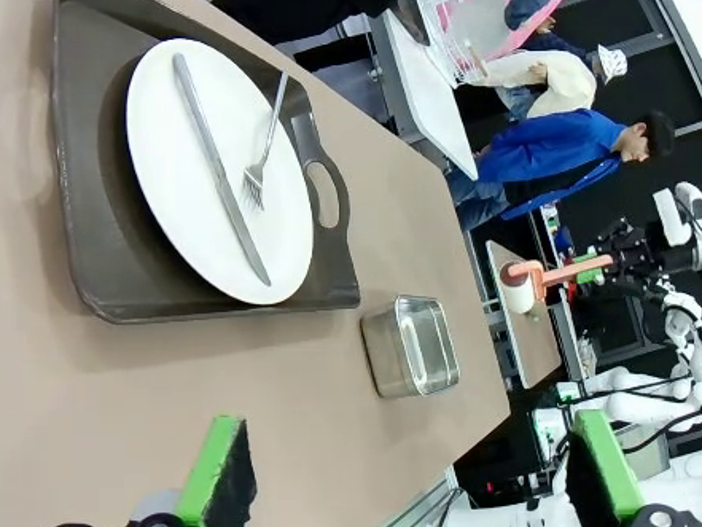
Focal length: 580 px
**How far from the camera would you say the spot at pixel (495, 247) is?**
239.4 centimetres from the camera.

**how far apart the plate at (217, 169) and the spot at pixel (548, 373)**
Somewhere around 235.1 centimetres.

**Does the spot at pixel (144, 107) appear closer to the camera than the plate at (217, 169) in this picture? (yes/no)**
Yes.

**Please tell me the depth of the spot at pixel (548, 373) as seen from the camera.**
Maybe 253.0 centimetres.

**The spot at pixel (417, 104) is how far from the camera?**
143.9 centimetres.

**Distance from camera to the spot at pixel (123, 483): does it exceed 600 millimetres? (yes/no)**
No.

